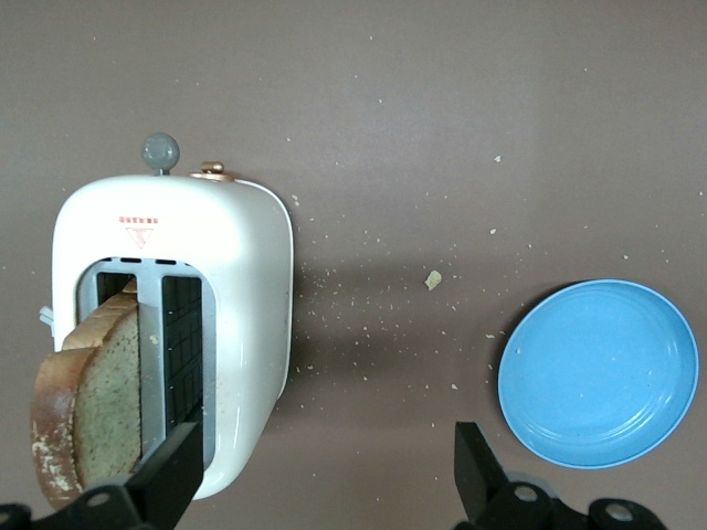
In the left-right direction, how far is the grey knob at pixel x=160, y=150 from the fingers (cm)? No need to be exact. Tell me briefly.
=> From here, 11 centimetres left.
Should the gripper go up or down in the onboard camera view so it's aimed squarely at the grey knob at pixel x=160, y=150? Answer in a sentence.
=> Move up in the image.
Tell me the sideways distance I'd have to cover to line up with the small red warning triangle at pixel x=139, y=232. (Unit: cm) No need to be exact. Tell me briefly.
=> Probably 12 centimetres left.
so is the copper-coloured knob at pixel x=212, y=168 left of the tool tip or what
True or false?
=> True.
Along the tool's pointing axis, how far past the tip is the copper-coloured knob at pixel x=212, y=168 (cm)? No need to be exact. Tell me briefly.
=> About 21 centimetres, forward only.
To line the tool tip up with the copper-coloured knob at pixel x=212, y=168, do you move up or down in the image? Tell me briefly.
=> Up.
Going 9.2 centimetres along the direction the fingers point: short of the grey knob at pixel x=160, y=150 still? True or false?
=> True.
